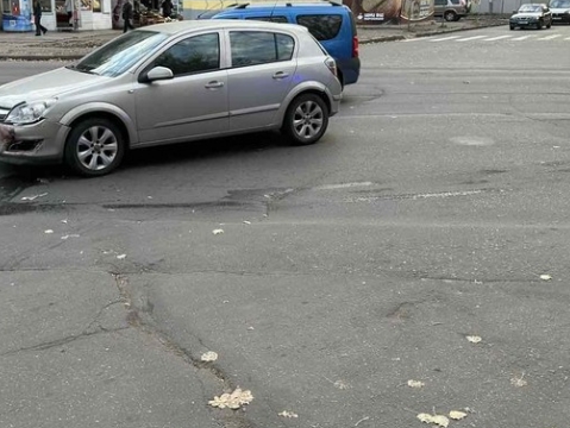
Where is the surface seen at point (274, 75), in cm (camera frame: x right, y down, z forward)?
(-13, -163, 849)

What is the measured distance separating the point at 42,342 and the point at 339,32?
948 centimetres

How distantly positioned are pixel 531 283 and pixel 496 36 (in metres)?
32.0

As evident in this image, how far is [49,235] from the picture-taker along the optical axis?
5.67m

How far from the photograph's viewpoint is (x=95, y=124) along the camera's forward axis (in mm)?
7290

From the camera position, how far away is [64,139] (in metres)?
7.08

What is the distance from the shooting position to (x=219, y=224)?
5995mm

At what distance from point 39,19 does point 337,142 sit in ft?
80.3

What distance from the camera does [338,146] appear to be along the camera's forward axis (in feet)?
29.2

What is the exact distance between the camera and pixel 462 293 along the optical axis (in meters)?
4.60

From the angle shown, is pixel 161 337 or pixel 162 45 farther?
pixel 162 45

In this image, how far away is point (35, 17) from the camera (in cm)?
2955

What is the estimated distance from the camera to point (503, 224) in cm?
597

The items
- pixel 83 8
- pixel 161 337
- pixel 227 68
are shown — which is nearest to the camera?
pixel 161 337

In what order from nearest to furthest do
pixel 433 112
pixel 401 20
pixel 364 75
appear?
pixel 433 112 → pixel 364 75 → pixel 401 20

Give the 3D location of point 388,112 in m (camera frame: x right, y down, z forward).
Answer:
(1.59, -1.58, 11.33)

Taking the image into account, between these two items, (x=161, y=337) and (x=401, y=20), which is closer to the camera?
(x=161, y=337)

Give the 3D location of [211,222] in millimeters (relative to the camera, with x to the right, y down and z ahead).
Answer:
(-612, 70, 6026)

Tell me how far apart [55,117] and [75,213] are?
1255mm

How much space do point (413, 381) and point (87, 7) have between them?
31839 mm

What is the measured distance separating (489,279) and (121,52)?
16.3 ft

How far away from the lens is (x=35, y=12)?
96.3 feet
